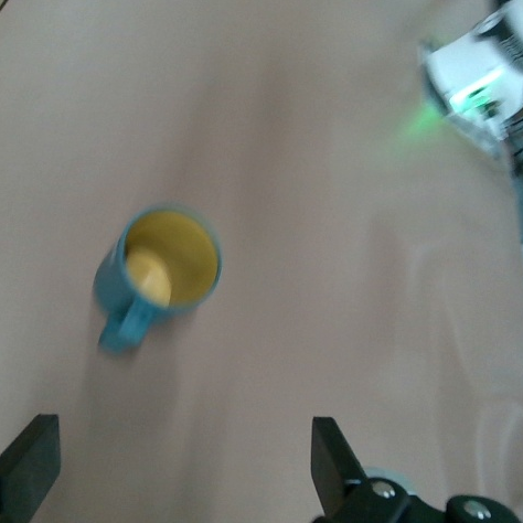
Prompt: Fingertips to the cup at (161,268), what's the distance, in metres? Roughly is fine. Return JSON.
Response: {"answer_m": 0.24}

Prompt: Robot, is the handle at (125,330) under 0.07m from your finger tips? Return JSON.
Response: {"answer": false}

